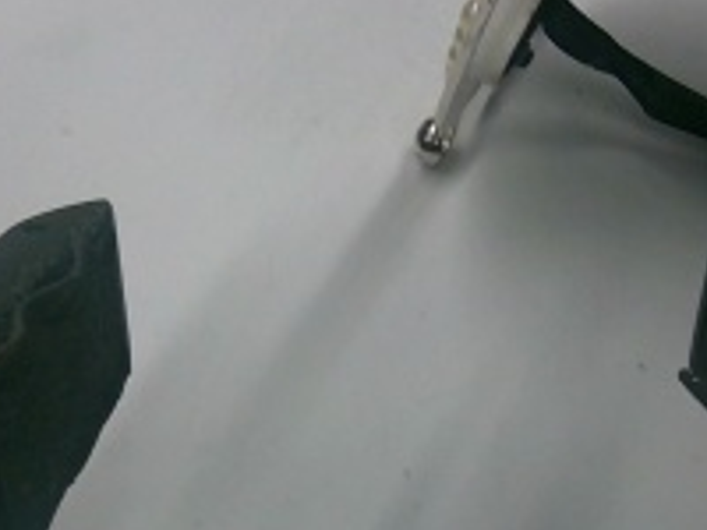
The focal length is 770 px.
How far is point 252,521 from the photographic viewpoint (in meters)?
0.144

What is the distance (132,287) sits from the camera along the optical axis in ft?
0.589

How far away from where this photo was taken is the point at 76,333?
86 millimetres

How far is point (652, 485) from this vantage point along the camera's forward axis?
138 millimetres

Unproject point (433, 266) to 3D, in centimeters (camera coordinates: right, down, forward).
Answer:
(1.8, 0.0, 17.2)

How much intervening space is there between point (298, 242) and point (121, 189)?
0.170 ft

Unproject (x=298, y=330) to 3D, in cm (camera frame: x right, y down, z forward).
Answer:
(-1.2, 1.4, 16.7)

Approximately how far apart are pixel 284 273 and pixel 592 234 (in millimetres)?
70

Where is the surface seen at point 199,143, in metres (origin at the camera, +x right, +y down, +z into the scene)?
(-0.041, -0.032, 0.204)

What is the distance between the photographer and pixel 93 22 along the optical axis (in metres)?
0.241

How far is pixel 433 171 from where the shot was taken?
0.188 meters

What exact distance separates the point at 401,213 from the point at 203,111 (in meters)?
0.067

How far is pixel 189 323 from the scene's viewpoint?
17.2 centimetres

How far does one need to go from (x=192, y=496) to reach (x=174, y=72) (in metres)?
0.127

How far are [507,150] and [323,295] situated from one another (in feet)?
0.195

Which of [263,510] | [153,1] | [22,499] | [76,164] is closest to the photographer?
[22,499]

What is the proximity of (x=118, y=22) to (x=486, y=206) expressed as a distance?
13.5cm

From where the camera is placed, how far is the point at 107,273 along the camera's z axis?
0.309ft

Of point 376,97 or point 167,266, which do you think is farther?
point 376,97

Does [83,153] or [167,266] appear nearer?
[167,266]

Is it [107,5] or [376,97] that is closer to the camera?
[376,97]

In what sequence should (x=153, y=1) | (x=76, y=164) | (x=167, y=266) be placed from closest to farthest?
(x=167, y=266) → (x=76, y=164) → (x=153, y=1)

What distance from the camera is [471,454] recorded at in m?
0.146
